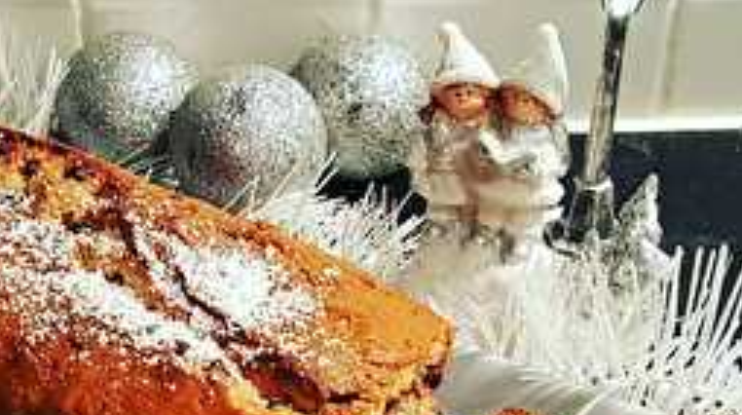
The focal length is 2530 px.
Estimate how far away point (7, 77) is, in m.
0.924
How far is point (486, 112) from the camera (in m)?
0.787
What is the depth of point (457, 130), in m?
0.792
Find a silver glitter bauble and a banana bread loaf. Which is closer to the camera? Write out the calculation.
Silver glitter bauble: at (246, 135), depth: about 86.1 cm
Banana bread loaf: at (36, 340), depth: about 74.4 cm
Depths: 74.4 < 86.1
Answer: banana bread loaf
